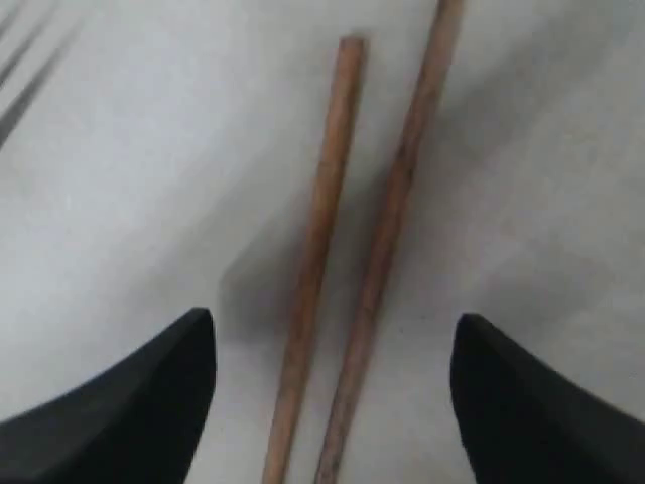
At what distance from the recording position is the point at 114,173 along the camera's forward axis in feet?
0.388

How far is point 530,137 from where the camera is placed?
111 mm

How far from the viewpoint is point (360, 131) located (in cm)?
11.2

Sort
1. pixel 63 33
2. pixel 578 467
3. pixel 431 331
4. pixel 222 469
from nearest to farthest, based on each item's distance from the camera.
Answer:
1. pixel 578 467
2. pixel 63 33
3. pixel 431 331
4. pixel 222 469

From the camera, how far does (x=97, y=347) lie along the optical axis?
13.6 cm

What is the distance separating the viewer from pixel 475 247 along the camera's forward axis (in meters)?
0.120

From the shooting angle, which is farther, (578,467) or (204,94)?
(204,94)

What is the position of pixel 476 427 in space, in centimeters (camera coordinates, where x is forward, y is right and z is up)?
(10.3, 3.2, -4.2)

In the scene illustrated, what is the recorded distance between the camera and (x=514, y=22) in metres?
0.103

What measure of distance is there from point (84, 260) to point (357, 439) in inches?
3.52

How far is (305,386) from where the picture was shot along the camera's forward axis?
0.138 meters

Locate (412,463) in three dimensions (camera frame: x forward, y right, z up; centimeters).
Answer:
(14.6, 2.7, -7.0)

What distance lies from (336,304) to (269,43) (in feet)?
0.212

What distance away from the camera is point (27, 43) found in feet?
0.358

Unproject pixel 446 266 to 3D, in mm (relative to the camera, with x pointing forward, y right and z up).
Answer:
(122, 31, -11)

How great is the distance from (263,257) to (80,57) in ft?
0.199

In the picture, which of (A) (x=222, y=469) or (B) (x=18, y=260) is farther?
(A) (x=222, y=469)

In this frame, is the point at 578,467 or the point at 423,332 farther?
the point at 423,332

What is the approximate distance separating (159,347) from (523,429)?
2.57 inches

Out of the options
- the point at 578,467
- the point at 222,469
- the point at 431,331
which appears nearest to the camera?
the point at 578,467

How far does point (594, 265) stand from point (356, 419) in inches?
2.94

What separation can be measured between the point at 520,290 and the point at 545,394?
0.152 ft

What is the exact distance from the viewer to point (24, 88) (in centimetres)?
11.2
